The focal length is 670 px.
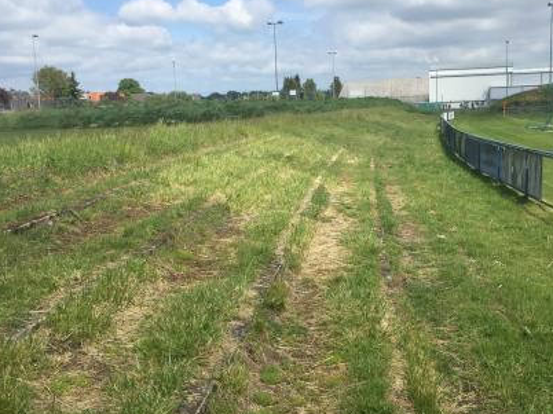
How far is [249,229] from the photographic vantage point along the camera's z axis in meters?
10.6

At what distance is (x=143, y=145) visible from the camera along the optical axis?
63.2 ft

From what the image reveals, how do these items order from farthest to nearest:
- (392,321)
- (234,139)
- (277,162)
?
(234,139), (277,162), (392,321)

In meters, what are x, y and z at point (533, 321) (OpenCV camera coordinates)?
(2.45, 1.09, 6.27)

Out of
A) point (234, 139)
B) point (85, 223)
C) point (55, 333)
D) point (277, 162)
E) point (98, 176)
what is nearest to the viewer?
point (55, 333)

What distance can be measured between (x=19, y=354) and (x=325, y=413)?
2182mm

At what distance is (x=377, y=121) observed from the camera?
165ft

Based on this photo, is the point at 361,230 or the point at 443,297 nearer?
the point at 443,297

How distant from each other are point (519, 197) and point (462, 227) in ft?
11.9

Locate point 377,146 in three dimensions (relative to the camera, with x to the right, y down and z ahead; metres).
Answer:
(4.71, -2.82, 30.91)

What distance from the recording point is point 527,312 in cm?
650

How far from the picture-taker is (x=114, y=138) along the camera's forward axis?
62.8ft

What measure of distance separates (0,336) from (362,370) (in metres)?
2.80

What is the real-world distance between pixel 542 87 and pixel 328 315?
4296cm

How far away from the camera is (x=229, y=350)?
17.6ft

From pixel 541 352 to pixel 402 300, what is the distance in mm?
1862

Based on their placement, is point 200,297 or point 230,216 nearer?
point 200,297

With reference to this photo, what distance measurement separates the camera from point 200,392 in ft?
15.0

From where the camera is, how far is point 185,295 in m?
6.77

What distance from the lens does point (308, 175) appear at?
18034 mm

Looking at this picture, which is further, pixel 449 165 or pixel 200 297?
pixel 449 165

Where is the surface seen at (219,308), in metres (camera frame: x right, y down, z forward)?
(-0.54, 0.96, 6.29)

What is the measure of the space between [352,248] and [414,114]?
207ft
